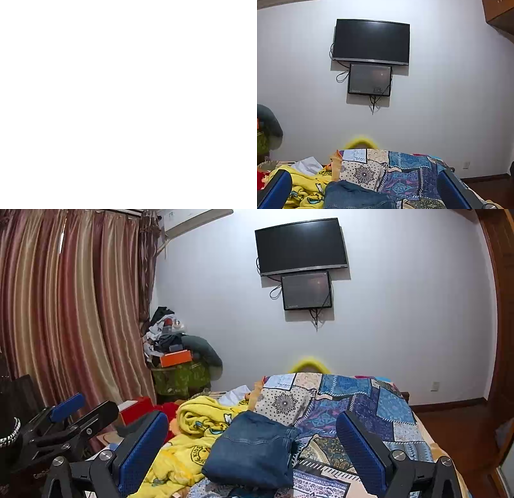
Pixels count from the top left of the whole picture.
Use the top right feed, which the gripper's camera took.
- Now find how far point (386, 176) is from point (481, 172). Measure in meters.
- approx. 1.80 m
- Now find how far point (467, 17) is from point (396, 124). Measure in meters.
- approx. 1.61 m
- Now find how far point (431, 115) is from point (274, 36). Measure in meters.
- approx. 1.94 m
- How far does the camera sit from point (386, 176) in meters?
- approx. 0.83 m
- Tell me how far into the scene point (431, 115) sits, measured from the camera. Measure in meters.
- approx. 1.81 m
